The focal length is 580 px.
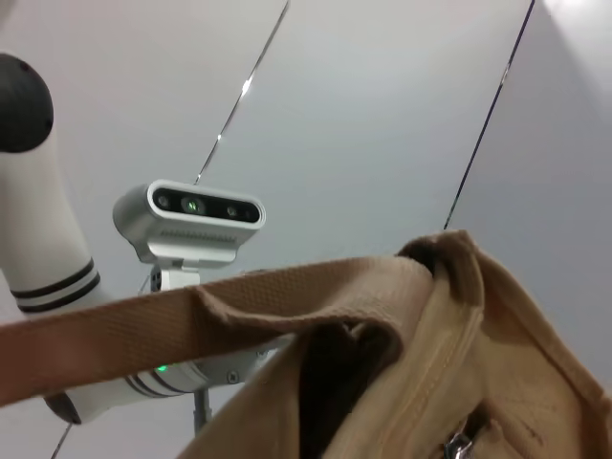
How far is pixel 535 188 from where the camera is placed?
853 mm

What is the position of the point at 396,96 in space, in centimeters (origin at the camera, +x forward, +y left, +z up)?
(98.3, -14.2, 22.8)

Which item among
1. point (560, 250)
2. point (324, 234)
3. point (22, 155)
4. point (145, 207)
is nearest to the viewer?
point (145, 207)

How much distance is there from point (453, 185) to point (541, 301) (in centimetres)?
34.0

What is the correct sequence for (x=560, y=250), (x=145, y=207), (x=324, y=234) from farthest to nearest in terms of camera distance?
1. (x=324, y=234)
2. (x=560, y=250)
3. (x=145, y=207)

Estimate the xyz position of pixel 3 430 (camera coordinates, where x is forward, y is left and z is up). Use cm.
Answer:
(72.3, 38.3, -24.8)

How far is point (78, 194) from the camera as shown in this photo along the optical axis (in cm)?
76.3

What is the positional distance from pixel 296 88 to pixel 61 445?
60.1 cm

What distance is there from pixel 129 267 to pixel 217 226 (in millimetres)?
522

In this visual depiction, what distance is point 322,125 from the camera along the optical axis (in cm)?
92.2

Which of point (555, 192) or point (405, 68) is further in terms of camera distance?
point (405, 68)

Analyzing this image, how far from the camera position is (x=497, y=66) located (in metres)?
1.082

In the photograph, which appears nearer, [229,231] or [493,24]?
[229,231]

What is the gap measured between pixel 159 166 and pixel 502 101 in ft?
2.046

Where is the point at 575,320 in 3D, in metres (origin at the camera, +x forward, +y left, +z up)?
(0.676, -0.304, -0.104)

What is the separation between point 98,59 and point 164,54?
8.9 cm

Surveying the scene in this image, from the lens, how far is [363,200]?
3.109 feet

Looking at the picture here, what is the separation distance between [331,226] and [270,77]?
24.8 cm

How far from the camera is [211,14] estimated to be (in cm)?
85.2

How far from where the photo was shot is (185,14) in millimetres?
835

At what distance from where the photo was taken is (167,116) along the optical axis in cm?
81.8

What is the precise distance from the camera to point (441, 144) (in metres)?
1.019

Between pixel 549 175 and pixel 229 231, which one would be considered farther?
pixel 549 175
